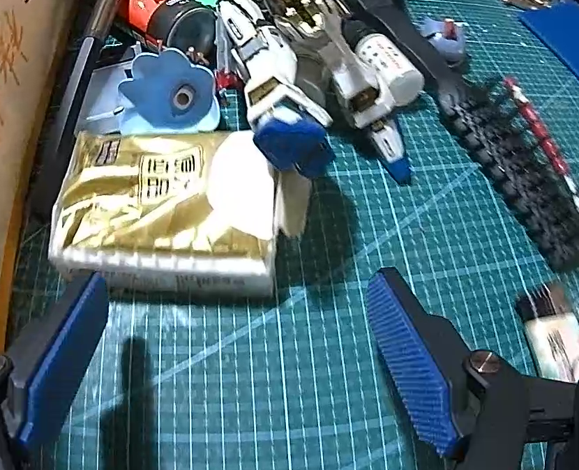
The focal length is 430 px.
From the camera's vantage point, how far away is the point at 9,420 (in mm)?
62

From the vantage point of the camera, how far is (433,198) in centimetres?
17.4

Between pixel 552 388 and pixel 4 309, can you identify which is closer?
pixel 552 388

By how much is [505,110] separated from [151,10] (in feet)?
0.631

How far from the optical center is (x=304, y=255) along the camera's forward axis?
0.516 ft

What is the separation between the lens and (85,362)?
0.314 feet

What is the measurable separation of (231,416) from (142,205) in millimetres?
74

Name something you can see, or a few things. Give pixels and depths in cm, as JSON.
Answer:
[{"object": "green cutting mat", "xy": [310, 395], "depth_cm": 13.3}, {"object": "gold tissue pack", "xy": [164, 213], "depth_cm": 13.3}, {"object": "white-and-blue robot model", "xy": [289, 53], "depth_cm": 15.4}, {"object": "red-and-black can", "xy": [164, 11], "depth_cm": 17.8}]

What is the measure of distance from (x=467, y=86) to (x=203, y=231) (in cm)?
14.5

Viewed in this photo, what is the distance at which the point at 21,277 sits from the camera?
14.1cm

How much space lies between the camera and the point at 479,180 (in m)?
0.181

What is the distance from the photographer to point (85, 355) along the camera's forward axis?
0.313 feet

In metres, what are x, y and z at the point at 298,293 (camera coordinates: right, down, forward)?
(0.003, 0.021, 0.150)

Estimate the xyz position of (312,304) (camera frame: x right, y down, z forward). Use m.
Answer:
(0.008, 0.024, 0.148)

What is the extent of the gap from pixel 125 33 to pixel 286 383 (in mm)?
190

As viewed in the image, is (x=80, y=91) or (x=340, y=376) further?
(x=80, y=91)

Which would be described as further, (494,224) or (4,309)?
(494,224)

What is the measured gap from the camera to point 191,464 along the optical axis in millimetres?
118
